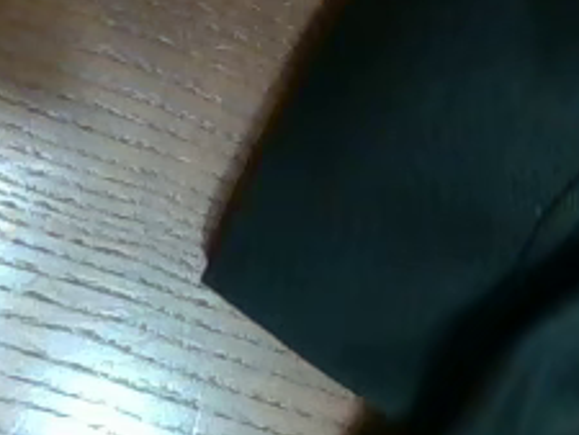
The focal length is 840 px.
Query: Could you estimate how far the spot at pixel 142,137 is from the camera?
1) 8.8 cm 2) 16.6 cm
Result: 2
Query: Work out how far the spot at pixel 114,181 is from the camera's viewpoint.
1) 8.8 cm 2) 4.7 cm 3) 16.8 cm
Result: 3
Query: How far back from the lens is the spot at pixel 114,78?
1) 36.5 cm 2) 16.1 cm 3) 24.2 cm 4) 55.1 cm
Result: 2
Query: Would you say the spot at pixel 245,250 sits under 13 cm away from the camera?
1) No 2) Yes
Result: 1
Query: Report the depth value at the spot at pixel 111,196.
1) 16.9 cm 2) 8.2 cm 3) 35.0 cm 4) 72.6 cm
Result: 1
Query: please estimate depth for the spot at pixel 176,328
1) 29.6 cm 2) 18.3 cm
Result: 2
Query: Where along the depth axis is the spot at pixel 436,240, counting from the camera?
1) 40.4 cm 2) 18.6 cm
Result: 2
